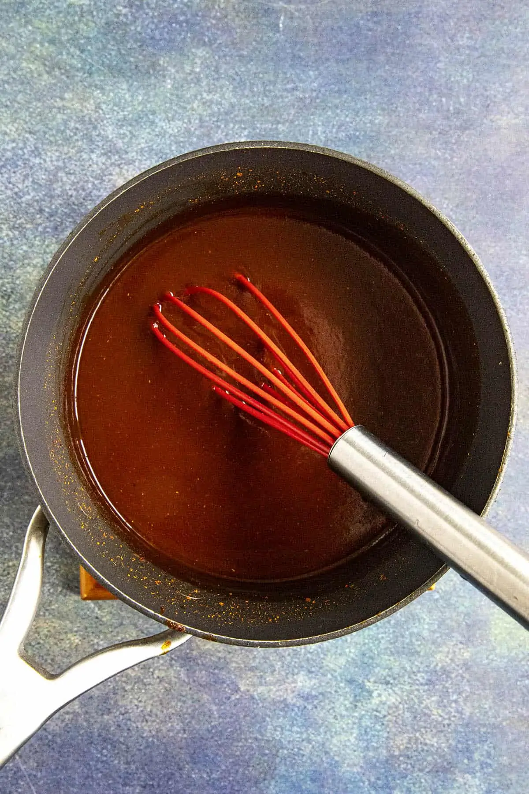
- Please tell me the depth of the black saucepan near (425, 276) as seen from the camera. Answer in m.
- 0.408 m.
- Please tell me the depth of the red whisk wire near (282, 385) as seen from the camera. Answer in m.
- 0.369 m.
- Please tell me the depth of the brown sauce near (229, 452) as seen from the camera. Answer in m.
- 0.399 m.
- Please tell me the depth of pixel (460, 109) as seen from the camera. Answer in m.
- 0.429 m.
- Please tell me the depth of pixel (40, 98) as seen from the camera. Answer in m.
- 0.417 m.
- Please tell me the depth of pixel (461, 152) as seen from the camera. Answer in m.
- 0.428 m.
